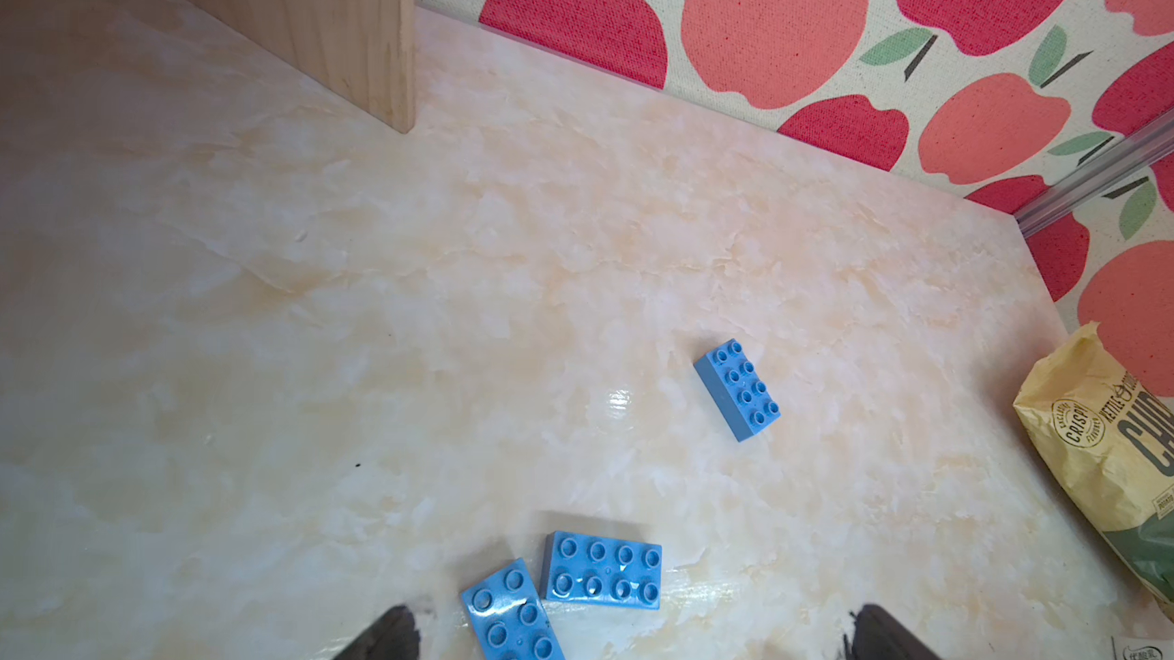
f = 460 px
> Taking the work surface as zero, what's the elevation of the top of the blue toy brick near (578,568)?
about 2.2 cm
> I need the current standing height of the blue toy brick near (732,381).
about 2.1 cm
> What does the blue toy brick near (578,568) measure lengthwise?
about 6.6 cm
